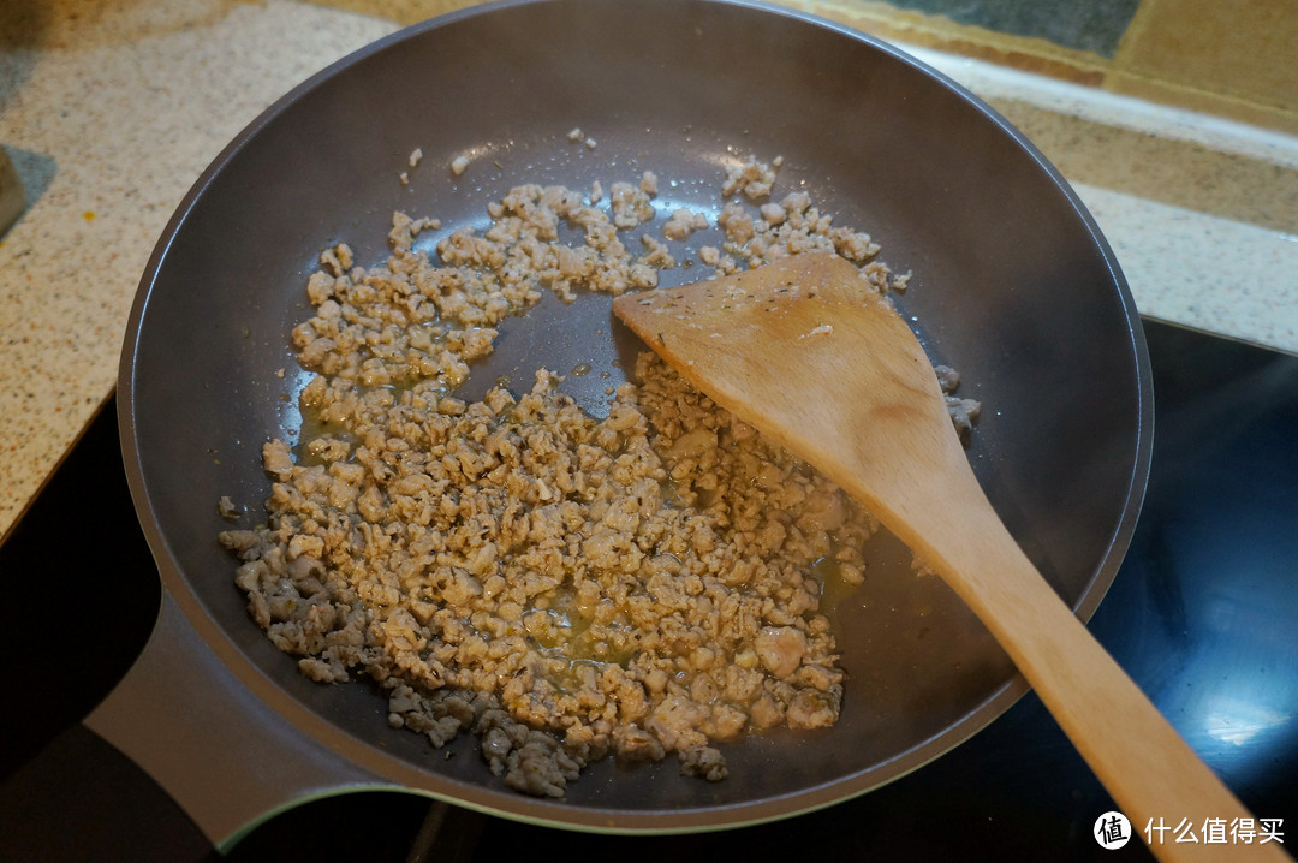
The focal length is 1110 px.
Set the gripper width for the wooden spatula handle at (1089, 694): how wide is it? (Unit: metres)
~0.021 m
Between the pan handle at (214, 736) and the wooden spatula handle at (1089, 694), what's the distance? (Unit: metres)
~0.218 m
